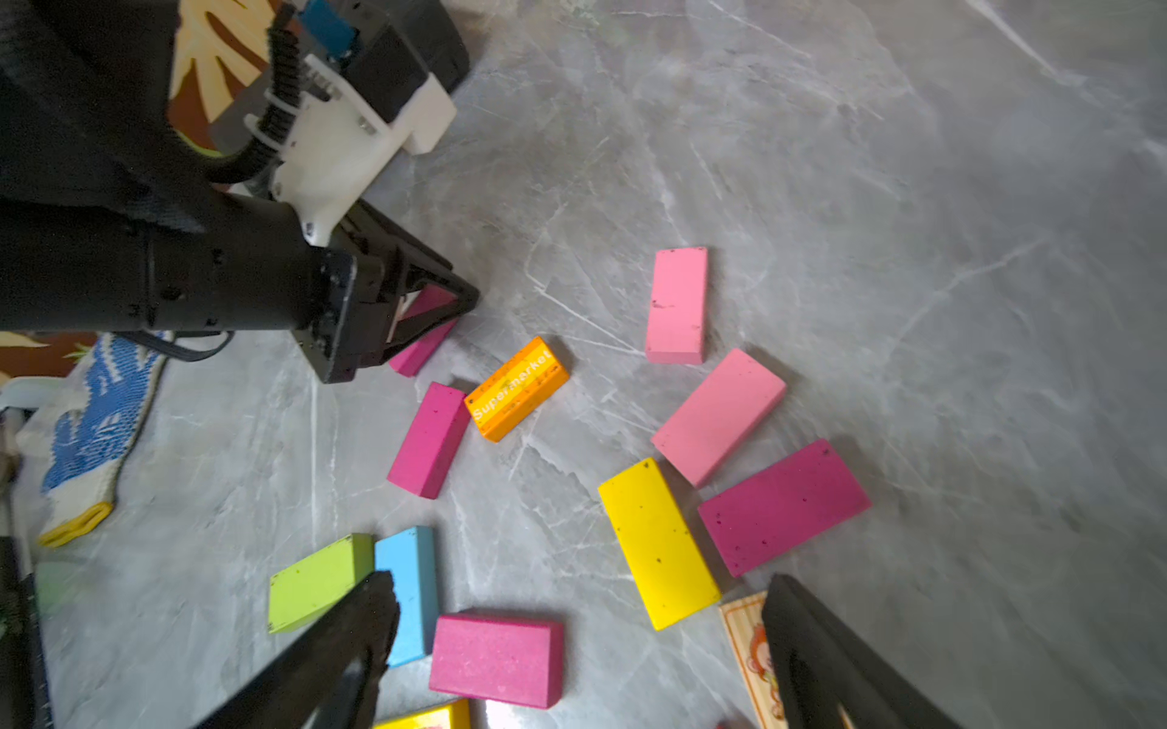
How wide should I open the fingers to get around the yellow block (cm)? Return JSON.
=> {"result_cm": 2.9}
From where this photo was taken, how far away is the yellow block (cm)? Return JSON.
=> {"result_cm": 17.7}
